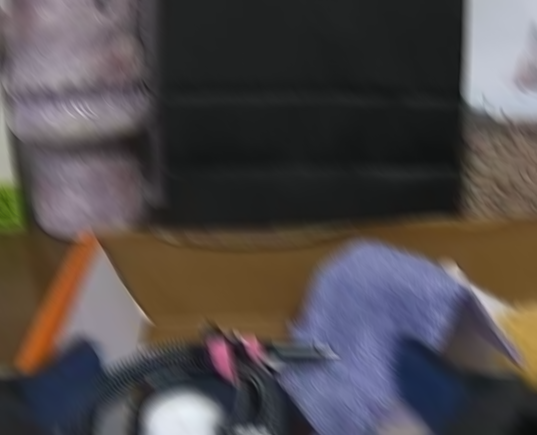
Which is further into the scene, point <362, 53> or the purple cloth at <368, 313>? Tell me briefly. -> It's point <362, 53>.
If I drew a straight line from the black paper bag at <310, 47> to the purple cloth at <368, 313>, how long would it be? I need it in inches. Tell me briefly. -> roughly 10.1 inches
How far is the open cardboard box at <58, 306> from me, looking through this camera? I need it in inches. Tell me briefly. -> 9.0 inches from the camera.
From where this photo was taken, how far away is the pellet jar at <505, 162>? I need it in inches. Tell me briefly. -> 18.2 inches from the camera.
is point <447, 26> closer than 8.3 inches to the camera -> No
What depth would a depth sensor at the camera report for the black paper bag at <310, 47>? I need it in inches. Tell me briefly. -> Around 16.5 inches.
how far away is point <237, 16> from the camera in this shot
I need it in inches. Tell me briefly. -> 16.0 inches from the camera.
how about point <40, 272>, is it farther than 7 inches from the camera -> Yes
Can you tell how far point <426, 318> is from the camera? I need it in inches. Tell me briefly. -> It's roughly 8.1 inches from the lens.
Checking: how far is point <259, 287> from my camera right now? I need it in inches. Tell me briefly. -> 13.0 inches, roughly.
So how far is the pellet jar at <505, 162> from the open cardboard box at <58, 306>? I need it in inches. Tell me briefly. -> About 15.8 inches.
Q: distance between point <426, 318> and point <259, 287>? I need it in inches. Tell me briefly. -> I'd say 5.6 inches.
